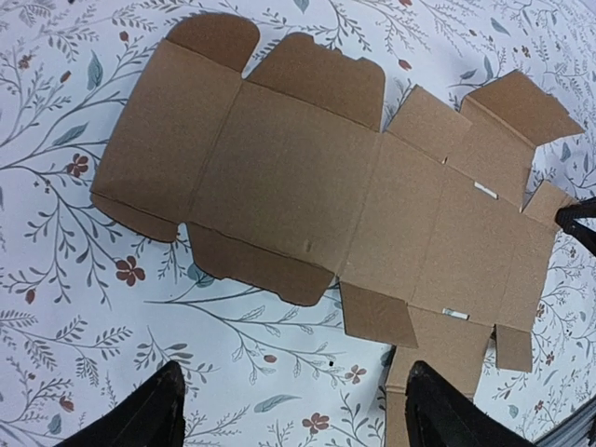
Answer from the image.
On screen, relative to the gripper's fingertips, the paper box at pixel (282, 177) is higher.
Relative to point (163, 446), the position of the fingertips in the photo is higher.
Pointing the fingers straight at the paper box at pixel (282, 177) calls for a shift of 0.9 centimetres left and 3.0 centimetres up.
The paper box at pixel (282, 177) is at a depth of 19.0 centimetres.
